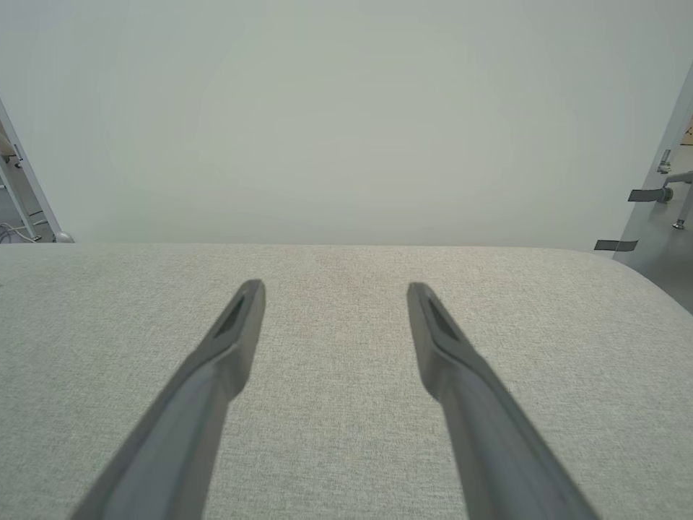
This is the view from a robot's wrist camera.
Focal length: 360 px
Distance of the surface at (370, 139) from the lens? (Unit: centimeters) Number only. 59.2
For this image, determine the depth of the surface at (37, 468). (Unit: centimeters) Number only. 21.5
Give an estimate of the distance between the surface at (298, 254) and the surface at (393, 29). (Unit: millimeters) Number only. 349
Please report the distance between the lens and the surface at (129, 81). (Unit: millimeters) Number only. 589
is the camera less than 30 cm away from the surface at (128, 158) No
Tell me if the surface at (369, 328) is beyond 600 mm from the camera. No
